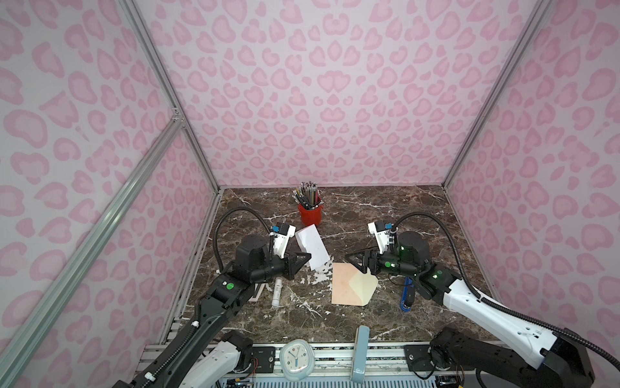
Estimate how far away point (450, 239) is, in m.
0.553
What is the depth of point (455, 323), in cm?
81.7
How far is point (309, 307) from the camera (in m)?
0.853
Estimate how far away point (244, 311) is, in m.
0.846
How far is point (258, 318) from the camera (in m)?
0.833
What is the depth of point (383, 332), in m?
0.800
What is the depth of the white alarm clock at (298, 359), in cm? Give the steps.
Opposite edges: (279, 359), (316, 359)
Actual span: about 11.0 cm
Span in pixels = 316 - 279 = 37 px
Focal length: about 240 px
Distance from the camera = focal length * actual span / span in pixels = 240 * 11.0 / 37 = 71.4 cm
